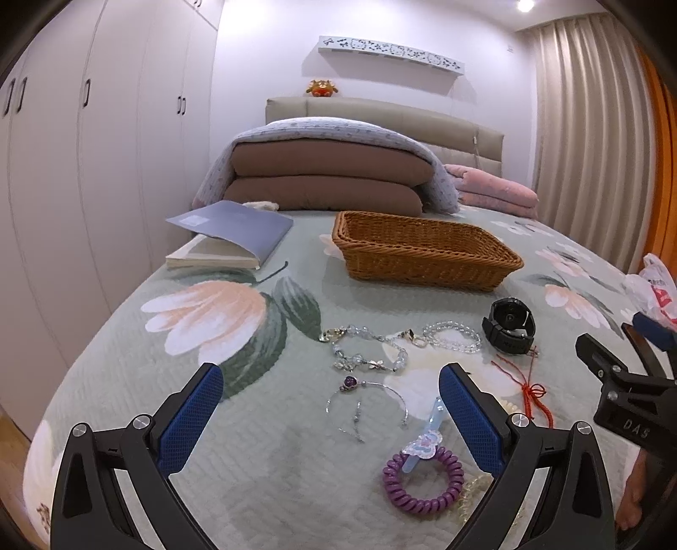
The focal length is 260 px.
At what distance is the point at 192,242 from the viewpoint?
45.3 cm

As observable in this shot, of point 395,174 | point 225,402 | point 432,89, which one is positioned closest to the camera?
point 225,402

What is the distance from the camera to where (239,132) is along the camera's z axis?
1.702 metres

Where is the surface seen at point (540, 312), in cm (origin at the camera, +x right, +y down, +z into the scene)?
(32.0, 3.6, 31.1)

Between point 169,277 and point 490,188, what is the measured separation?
155.9cm

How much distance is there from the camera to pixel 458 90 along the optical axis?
61.07 inches

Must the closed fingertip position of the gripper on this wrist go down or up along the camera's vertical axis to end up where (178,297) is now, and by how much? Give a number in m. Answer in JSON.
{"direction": "up", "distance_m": 0.024}

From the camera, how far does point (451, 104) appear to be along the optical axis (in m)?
1.624

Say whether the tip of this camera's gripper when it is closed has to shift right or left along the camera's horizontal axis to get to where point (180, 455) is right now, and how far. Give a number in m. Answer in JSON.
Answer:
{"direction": "left", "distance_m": 0.049}

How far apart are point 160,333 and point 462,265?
0.377 meters

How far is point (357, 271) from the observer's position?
0.356m

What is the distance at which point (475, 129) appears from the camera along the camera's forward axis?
1.583 meters

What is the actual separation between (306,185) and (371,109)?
131.7 cm

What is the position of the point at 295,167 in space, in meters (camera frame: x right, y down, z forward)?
(-0.110, -0.354, 0.696)

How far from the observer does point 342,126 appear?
26.37 inches

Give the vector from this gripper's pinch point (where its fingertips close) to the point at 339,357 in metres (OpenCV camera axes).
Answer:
(0.006, 0.027, 0.100)

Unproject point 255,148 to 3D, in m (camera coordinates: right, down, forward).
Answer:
(-0.224, -0.406, 0.652)

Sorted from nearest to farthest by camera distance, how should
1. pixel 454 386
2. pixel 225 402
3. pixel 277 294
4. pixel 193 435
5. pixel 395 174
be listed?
pixel 193 435, pixel 454 386, pixel 225 402, pixel 277 294, pixel 395 174

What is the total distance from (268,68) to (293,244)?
1965 mm

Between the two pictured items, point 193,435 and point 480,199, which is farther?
point 480,199

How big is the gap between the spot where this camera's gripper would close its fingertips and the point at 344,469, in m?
0.081

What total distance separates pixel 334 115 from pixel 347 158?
118.0 centimetres

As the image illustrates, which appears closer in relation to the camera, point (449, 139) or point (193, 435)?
point (193, 435)

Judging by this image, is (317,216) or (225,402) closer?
(225,402)

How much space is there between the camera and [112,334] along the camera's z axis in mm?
220

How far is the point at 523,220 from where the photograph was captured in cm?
119.1

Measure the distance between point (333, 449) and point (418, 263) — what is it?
10.03 inches
